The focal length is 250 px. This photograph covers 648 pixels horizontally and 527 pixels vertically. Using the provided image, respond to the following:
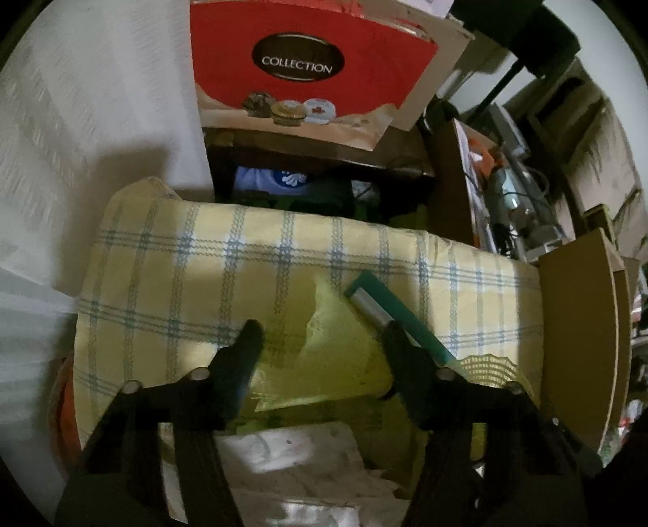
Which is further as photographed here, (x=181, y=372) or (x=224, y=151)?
(x=224, y=151)

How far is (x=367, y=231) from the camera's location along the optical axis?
5.95 inches

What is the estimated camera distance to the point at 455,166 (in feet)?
1.334

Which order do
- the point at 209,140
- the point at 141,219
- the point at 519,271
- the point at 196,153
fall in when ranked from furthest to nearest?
1. the point at 209,140
2. the point at 196,153
3. the point at 519,271
4. the point at 141,219

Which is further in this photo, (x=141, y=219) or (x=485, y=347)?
(x=485, y=347)

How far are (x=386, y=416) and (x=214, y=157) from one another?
0.433 m

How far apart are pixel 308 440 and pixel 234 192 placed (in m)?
0.474

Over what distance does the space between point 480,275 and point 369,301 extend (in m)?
0.103

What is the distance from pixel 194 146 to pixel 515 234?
2.071 ft

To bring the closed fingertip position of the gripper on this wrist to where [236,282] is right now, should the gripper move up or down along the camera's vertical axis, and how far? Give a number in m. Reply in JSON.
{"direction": "up", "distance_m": 0.023}

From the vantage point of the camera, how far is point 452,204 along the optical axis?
0.417m

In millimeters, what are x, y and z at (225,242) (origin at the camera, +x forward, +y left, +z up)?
(132, 54, 11)

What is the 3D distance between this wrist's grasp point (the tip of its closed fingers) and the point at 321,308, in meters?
0.010

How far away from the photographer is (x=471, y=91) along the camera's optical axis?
61.8cm

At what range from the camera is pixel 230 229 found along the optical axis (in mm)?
135

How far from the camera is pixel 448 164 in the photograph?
42.5 centimetres

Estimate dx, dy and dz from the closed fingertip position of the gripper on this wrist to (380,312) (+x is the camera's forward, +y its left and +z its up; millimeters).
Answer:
(3, -32, 6)

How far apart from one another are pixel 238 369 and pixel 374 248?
103 mm

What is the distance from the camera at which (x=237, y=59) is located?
229 mm

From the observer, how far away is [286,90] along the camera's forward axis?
0.947 ft

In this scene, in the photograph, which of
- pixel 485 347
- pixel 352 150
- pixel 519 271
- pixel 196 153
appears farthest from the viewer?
pixel 352 150

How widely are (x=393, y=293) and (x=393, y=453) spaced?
0.103 meters

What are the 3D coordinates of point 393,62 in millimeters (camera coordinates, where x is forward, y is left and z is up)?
(234, -91, 253)

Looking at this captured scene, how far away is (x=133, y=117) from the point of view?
5.53 inches

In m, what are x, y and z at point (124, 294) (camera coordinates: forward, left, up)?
(0.111, 0.114, -0.019)

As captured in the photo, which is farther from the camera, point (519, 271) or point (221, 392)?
point (519, 271)

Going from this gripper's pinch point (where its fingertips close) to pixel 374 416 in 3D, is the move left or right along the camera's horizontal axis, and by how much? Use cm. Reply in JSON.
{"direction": "right", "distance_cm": 3.0}
